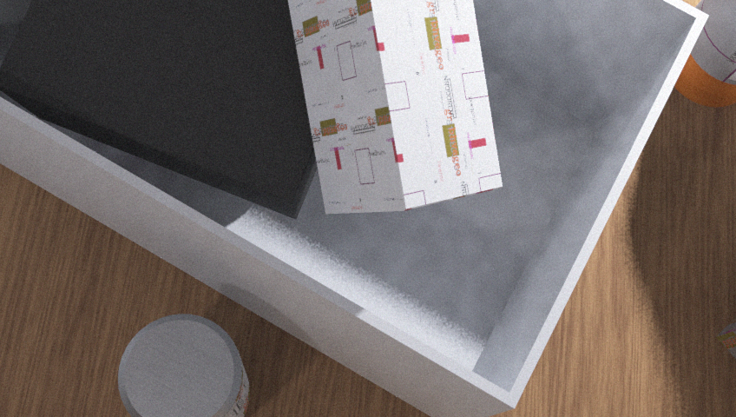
> Is the separation between pixel (261,176) and the camera under 200 mm?
Nope
> For this image, determine the depth of pixel (634,127). (in millimetres) Reply in plain English.
Somewhere near 502 mm.
> What's the straight distance from pixel (397,362) over to pixel (668,43), in millimetres? Reply in plain English.
Around 260 mm, point to point.
> What's the z-distance of pixel (496,310) from the camera, in millimetres? Reply in plain English.
609 mm or so.
> Give me the depth of pixel (668,43). (in millimetres) Reply in plain English.
532 mm from the camera.
> Give me the range from the camera to pixel (397,362). (in millimetres) Reply in plain English.
478 mm, roughly.
